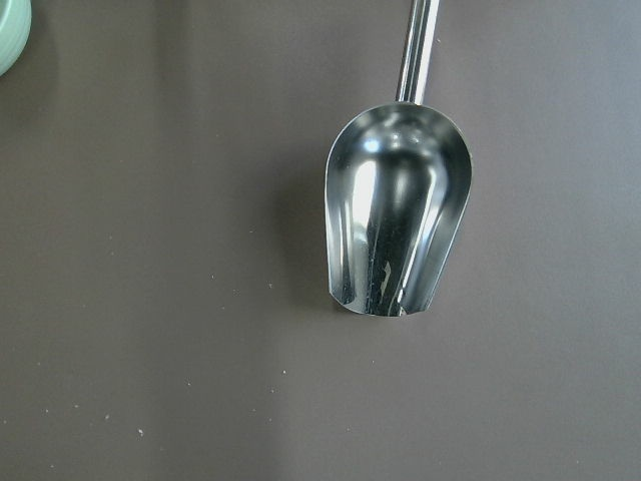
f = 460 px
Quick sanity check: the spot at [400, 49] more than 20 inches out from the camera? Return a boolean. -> False
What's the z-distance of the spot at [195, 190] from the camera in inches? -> 13.6 inches
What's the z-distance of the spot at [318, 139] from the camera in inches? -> 13.6 inches
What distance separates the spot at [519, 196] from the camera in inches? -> 13.4 inches
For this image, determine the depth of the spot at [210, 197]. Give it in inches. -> 13.6 inches
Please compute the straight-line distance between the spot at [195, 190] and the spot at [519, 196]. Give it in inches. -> 9.4 inches
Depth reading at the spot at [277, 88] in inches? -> 13.8 inches
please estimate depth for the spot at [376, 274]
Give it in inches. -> 12.7 inches
